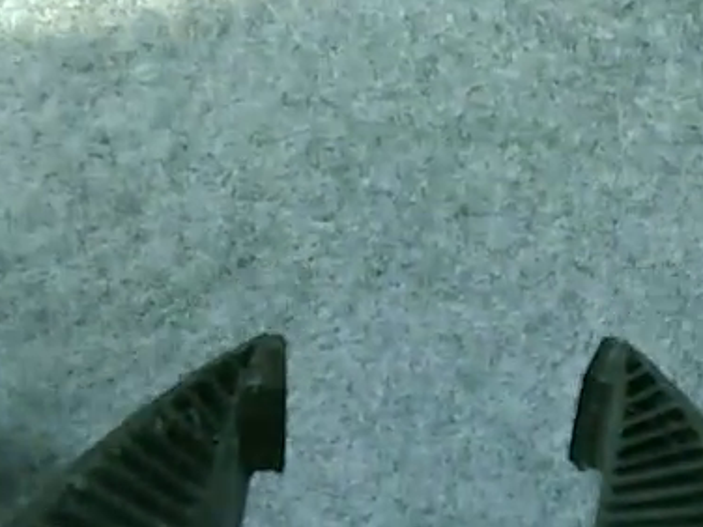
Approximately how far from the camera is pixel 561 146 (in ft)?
0.66

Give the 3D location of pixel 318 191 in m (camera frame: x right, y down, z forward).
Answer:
(-0.007, -0.016, 0.185)

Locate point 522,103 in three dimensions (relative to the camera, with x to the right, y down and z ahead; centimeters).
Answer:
(4.1, -3.8, 20.0)

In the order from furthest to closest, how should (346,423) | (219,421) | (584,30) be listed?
(584,30)
(346,423)
(219,421)

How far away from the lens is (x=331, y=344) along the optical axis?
7.09 inches

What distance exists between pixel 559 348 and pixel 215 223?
81 mm

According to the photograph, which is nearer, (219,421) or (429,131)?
(219,421)

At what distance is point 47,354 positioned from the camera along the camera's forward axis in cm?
17.0

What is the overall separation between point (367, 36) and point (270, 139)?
0.115 feet

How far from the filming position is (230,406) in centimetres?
11.2

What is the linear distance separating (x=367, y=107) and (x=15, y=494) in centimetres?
10.8

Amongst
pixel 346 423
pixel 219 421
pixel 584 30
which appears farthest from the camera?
pixel 584 30

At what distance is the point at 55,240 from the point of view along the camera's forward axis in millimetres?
174

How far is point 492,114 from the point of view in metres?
0.20

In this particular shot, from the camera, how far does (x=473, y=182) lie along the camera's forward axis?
0.635 ft

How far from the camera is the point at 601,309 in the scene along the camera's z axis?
19.4 cm

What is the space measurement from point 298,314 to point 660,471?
9.4 centimetres

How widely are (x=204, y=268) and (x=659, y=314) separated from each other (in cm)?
10.4

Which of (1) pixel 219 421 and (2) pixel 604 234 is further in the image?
(2) pixel 604 234

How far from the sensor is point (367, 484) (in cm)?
17.6

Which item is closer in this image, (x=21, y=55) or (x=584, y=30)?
(x=21, y=55)

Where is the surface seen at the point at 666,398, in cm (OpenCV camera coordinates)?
(4.1, 1.7, 11.1)

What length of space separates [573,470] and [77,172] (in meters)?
0.12
